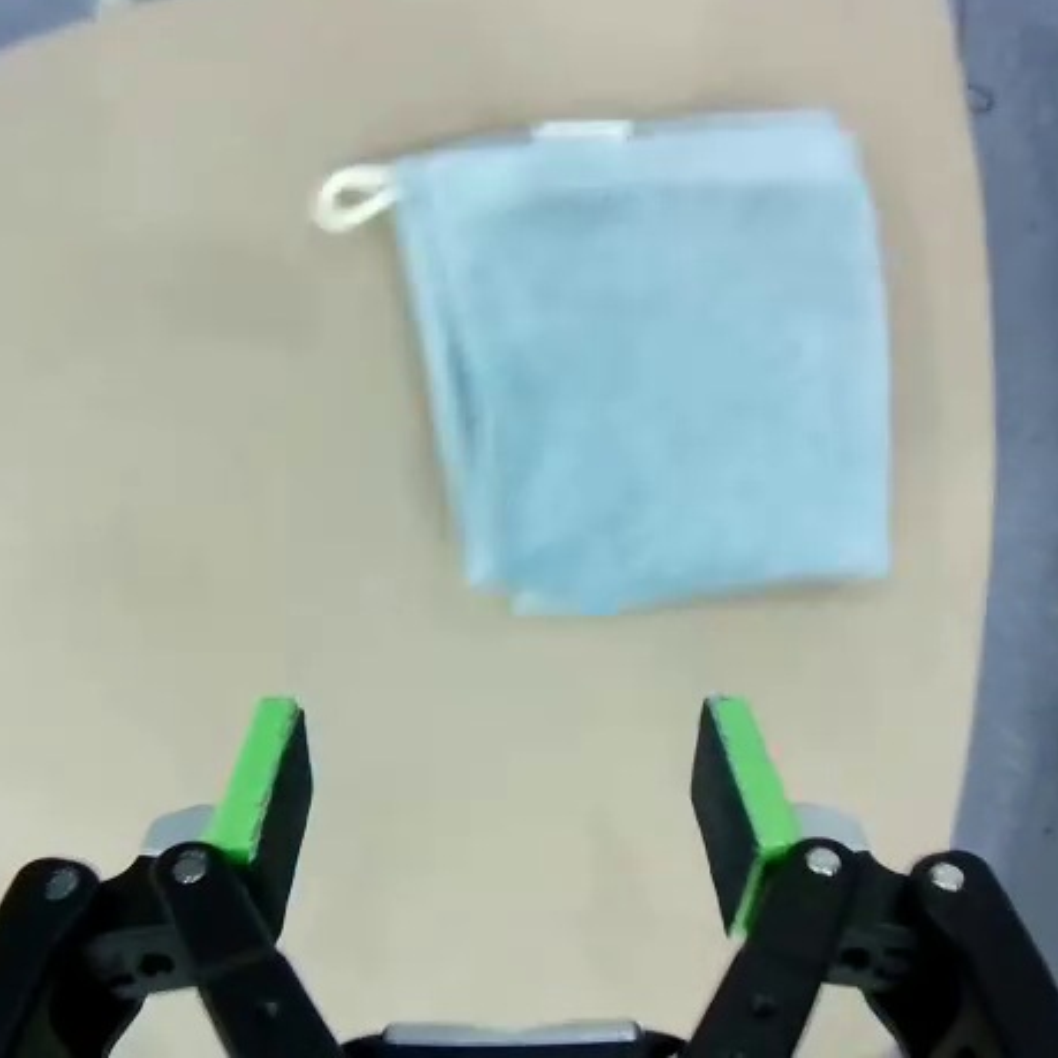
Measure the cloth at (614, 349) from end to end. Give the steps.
Actual size ≈ 18.5 cm
Endpoints: (584, 122), (648, 604)
Size in pixels = √((648 − 584)² + (604 − 122)²) = 486 px
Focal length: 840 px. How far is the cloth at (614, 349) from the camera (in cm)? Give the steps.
Depth = focal length × actual size / size in pixels = 840 × 18.5 / 486 = 32.0 cm
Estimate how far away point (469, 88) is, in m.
0.304
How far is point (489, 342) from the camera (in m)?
0.303
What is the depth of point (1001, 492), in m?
1.188
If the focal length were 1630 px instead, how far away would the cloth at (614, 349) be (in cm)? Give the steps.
Depth = focal length × actual size / size in pixels = 1630 × 18.5 / 486 = 62.0 cm
